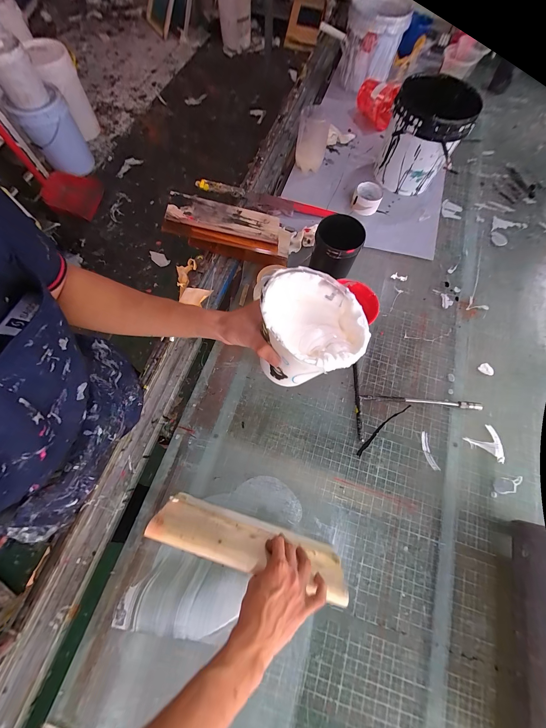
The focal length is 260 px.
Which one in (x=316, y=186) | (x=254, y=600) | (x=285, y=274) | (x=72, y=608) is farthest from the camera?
(x=316, y=186)

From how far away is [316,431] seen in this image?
56.2 centimetres

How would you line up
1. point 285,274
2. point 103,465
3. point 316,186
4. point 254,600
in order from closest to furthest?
point 285,274, point 254,600, point 103,465, point 316,186

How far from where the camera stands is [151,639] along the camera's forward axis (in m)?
0.434

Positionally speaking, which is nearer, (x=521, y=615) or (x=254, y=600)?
(x=254, y=600)

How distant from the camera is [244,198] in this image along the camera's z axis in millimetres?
740

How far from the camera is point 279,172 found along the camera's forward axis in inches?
31.89

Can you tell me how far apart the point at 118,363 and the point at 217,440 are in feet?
0.814

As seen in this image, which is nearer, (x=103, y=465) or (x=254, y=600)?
(x=254, y=600)

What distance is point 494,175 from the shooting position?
769 millimetres

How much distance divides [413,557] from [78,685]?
60.7 cm

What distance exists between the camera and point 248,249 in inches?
25.92

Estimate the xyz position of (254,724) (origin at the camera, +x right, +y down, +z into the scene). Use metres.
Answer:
(-0.030, 0.572, 0.407)

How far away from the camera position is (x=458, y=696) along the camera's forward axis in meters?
0.427

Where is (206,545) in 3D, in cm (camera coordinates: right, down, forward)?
(-10.2, 27.7, 39.2)

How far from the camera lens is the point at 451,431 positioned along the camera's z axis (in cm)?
56.9

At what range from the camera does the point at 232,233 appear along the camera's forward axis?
65.3 centimetres

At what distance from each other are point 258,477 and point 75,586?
36.5 centimetres

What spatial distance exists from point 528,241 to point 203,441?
102.3 cm

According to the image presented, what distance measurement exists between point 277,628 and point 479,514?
454mm

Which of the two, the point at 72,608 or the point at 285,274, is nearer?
the point at 285,274

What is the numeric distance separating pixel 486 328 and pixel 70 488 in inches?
35.77

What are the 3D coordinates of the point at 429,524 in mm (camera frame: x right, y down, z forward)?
(308, 317, 506)
